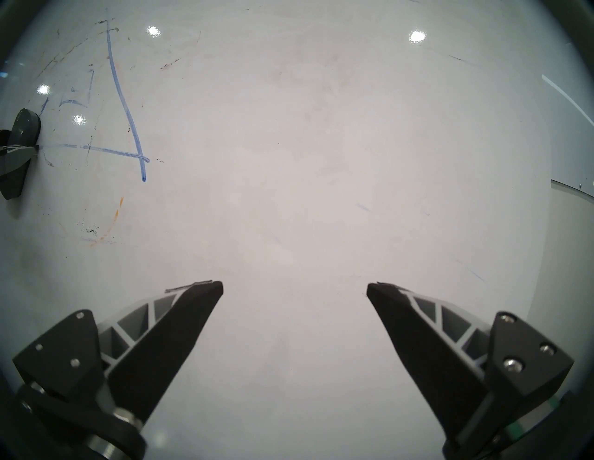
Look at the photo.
Q: Work out how far pixel (348, 174) is from the camera's viewpoint.
[1] 44.8 cm
[2] 20.4 cm
A: [2] 20.4 cm
Q: Tell me the distance from the viewpoint to pixel (244, 390).
[1] 46.7 cm
[2] 22.7 cm
[3] 196.2 cm
[4] 95.7 cm
A: [2] 22.7 cm
Q: At what distance from the camera does pixel (403, 428) appear?
[1] 47.7 cm
[2] 22.7 cm
A: [2] 22.7 cm
Q: So how far away from us is pixel (339, 163) in this picture?
[1] 13.6 cm
[2] 9.1 cm
[3] 30.3 cm
[4] 20.3 cm
A: [4] 20.3 cm
Q: What depth does the camera see pixel (353, 415) at?
[1] 6.7 cm
[2] 10.1 cm
[3] 22.7 cm
[4] 15.1 cm
A: [3] 22.7 cm
Q: Estimate the real-world distance between pixel (403, 428) and pixel (353, 415).
[1] 11.2 cm
[2] 7.5 cm
A: [2] 7.5 cm
Q: Give me the range from the camera to pixel (98, 281).
[1] 22.3 cm
[2] 2.2 cm
[3] 10.2 cm
[4] 4.7 cm
A: [1] 22.3 cm
